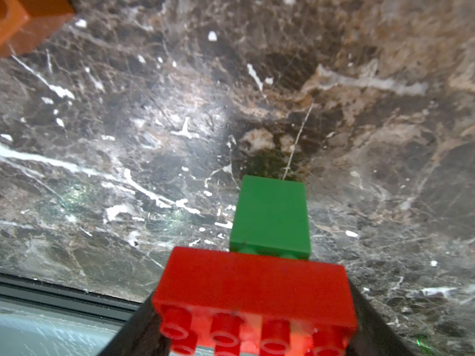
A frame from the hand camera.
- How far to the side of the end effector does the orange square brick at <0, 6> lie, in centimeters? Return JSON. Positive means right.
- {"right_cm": -8}
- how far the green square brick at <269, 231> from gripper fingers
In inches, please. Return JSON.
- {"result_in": 1}
